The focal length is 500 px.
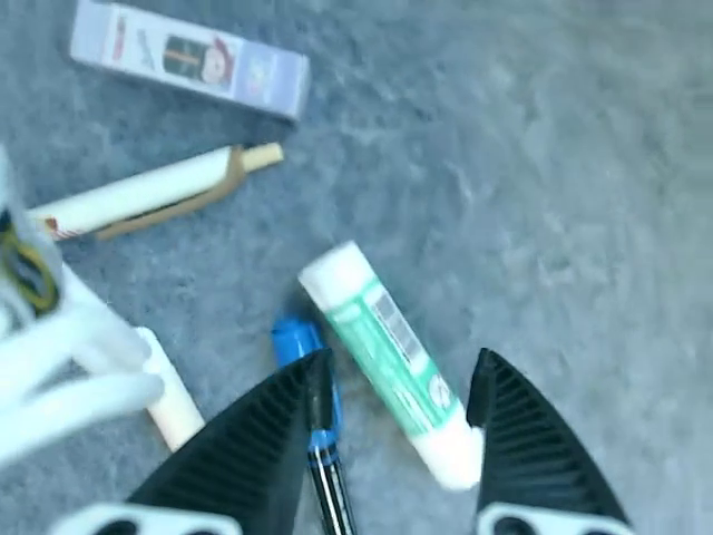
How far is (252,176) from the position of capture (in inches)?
5.99

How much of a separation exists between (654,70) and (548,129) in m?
0.036

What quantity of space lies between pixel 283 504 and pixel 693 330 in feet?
0.491

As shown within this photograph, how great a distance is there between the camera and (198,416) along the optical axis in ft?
0.524

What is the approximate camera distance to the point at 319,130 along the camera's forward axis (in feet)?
0.495

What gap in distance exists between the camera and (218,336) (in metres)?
0.159

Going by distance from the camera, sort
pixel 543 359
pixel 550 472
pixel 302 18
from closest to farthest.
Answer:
pixel 550 472, pixel 302 18, pixel 543 359

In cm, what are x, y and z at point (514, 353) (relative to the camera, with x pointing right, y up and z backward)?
(4.8, -2.9, -16.7)

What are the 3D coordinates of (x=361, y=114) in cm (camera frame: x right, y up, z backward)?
(-0.3, 4.6, -15.1)

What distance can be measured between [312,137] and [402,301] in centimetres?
5.8

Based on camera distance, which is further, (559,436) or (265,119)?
(265,119)

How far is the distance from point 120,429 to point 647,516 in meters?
0.186

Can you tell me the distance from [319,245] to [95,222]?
65 mm

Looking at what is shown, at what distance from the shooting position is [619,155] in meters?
0.158

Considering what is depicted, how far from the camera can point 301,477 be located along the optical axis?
107 millimetres

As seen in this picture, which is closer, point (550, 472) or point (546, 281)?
point (550, 472)

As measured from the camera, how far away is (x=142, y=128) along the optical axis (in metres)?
0.148

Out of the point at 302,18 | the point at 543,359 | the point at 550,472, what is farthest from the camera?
the point at 543,359

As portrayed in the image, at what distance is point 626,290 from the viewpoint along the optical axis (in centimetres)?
16.6

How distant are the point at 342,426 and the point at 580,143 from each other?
11.9 cm

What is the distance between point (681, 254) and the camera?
16.5 centimetres

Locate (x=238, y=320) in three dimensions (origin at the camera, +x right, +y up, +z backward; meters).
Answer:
(-0.042, -0.017, -0.159)

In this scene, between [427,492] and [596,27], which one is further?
[427,492]
